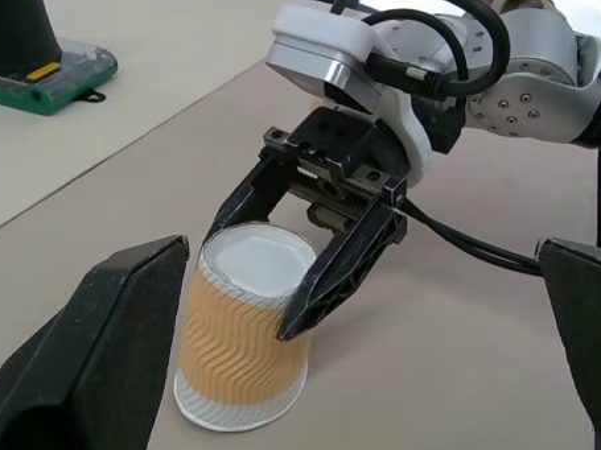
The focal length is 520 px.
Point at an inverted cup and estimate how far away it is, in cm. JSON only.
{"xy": [245, 330], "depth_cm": 22.3}
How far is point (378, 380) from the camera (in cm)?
28.6
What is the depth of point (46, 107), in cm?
46.5
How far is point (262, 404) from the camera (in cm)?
25.1
